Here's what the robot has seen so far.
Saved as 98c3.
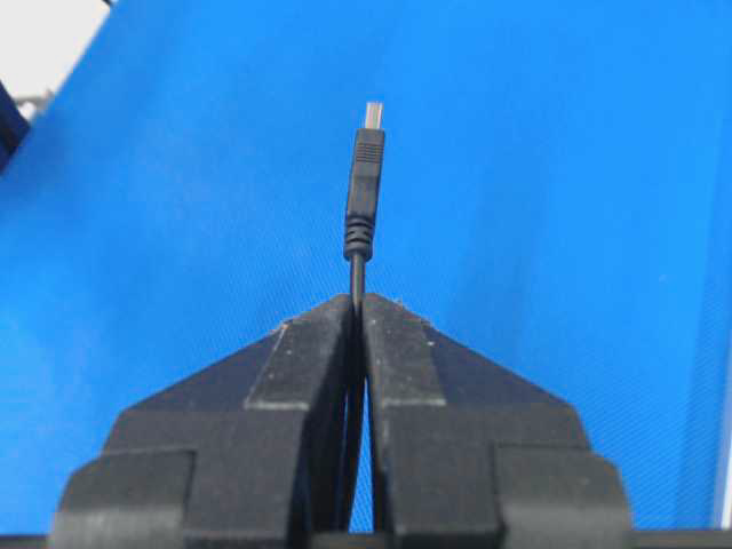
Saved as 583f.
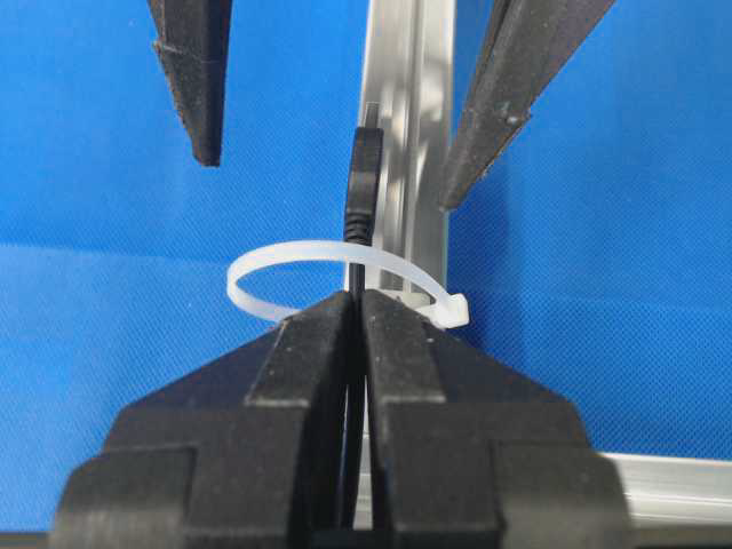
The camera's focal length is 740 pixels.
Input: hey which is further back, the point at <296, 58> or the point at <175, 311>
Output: The point at <296, 58>.
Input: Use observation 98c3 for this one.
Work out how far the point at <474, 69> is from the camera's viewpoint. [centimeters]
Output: 28 cm.
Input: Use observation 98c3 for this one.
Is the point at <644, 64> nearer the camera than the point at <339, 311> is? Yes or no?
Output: No.
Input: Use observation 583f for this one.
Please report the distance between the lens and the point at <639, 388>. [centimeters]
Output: 23 cm.
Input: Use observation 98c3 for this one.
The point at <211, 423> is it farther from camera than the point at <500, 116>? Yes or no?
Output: No.
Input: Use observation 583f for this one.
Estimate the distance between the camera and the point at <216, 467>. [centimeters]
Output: 7 cm.
